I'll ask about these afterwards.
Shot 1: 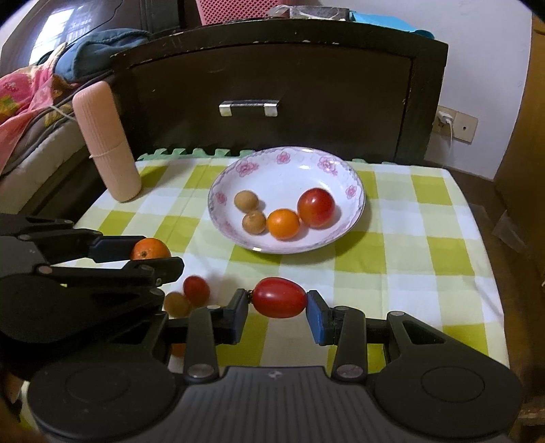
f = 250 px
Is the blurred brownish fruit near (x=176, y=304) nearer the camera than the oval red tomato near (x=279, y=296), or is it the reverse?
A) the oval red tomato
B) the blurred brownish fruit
A) the oval red tomato
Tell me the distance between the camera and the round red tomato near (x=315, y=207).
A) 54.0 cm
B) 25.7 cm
B) 25.7 cm
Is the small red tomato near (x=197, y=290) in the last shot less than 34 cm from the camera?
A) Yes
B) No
A) Yes
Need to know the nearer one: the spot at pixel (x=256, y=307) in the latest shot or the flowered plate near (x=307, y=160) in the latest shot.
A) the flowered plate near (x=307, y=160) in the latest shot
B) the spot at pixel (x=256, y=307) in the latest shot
B) the spot at pixel (x=256, y=307) in the latest shot
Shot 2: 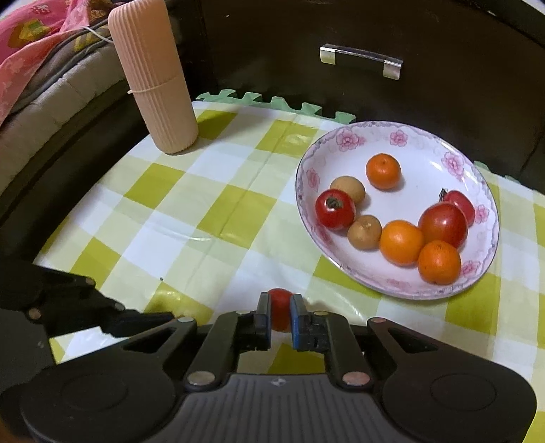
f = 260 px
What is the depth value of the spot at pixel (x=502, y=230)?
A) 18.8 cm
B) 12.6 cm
A) 18.8 cm
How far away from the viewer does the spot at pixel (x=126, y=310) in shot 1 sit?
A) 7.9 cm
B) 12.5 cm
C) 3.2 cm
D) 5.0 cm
A) 7.9 cm
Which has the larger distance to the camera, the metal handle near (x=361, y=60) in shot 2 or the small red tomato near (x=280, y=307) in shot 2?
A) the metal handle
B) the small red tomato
A) the metal handle
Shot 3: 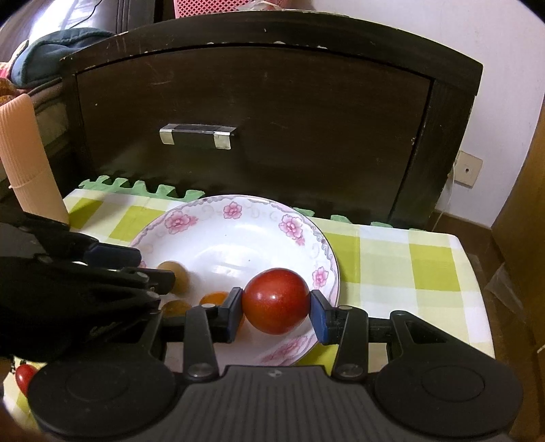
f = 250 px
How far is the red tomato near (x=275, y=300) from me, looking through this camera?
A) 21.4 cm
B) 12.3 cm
B) 12.3 cm
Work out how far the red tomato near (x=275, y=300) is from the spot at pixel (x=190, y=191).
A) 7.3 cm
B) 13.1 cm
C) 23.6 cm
C) 23.6 cm
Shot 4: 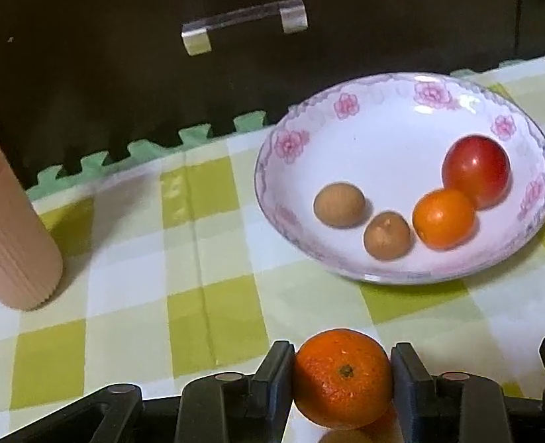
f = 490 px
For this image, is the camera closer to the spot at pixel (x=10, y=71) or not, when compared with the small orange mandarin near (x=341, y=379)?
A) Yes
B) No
B) No
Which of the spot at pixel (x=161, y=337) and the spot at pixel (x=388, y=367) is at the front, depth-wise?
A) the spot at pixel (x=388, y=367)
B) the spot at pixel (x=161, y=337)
A) the spot at pixel (x=388, y=367)
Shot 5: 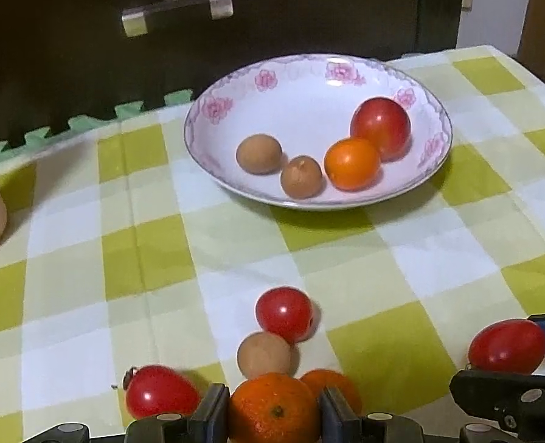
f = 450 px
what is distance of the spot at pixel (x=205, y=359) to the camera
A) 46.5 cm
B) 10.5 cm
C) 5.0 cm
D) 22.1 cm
D) 22.1 cm
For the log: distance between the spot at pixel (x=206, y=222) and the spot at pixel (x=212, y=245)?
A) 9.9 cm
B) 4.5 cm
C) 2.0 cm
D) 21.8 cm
C) 2.0 cm
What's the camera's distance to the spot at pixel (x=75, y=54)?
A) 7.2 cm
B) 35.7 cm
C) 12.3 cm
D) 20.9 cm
B) 35.7 cm
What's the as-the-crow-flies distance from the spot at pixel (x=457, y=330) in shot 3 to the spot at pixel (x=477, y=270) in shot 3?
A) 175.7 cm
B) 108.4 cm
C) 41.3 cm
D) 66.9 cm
D) 66.9 cm
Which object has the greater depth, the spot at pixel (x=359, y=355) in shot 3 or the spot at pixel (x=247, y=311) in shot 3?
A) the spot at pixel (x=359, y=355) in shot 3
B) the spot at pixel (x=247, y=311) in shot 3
B) the spot at pixel (x=247, y=311) in shot 3
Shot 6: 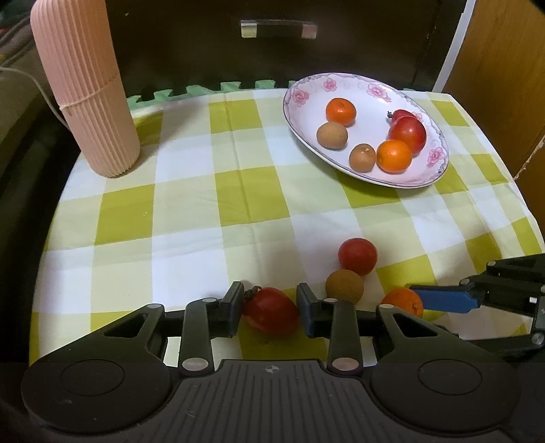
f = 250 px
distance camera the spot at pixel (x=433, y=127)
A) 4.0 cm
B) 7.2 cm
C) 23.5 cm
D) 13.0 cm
C) 23.5 cm
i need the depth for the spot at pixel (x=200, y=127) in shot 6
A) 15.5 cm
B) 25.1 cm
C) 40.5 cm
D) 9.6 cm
B) 25.1 cm
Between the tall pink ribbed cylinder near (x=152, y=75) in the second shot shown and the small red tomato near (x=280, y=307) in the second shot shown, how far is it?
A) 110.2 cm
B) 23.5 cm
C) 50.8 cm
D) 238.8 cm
B) 23.5 cm
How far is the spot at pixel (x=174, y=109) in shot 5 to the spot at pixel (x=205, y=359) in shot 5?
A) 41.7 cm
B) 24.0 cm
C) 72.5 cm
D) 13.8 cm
B) 24.0 cm
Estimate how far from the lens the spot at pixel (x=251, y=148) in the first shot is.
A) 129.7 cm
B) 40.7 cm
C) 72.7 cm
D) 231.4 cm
B) 40.7 cm
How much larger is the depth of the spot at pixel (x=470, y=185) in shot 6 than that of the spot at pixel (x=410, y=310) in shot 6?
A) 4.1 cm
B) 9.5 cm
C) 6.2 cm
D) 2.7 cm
B) 9.5 cm
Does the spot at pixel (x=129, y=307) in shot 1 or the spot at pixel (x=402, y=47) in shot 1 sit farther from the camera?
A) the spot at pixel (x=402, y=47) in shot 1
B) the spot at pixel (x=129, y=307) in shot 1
A) the spot at pixel (x=402, y=47) in shot 1
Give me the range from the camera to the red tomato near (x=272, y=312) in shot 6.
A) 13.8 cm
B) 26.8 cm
A) 13.8 cm
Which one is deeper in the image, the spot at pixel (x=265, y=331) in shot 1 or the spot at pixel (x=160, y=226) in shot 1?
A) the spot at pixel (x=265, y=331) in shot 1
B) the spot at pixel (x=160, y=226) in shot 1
B) the spot at pixel (x=160, y=226) in shot 1
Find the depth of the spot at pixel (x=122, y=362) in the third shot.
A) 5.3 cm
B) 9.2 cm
A) 5.3 cm
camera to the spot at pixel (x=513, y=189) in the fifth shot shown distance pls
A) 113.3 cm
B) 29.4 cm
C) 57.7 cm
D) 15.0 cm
B) 29.4 cm
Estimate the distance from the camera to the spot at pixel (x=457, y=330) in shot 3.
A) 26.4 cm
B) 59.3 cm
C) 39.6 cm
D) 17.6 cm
D) 17.6 cm
